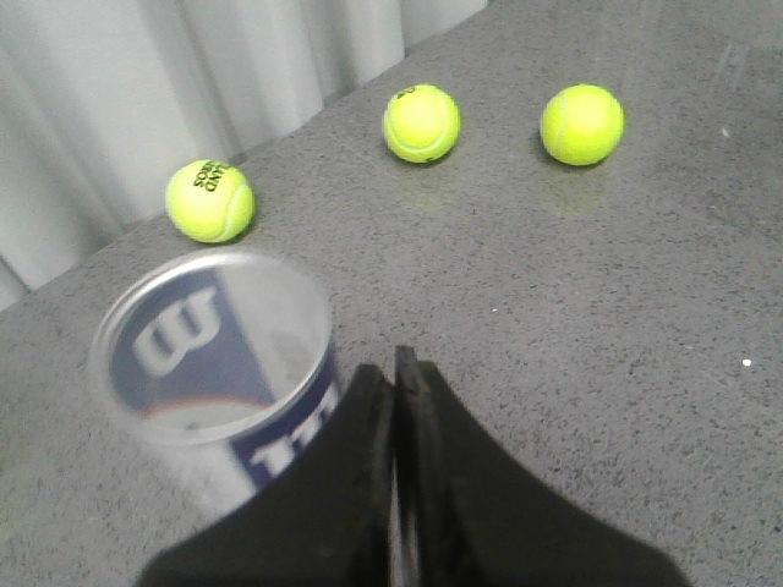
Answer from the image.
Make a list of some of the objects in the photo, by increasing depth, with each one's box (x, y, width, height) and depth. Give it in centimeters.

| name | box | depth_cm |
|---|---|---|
| yellow tennis ball | [165, 159, 89, 84] | 47.6 |
| yellow tennis ball | [540, 84, 84, 81] | 49.2 |
| yellow tennis ball | [383, 84, 77, 79] | 51.5 |

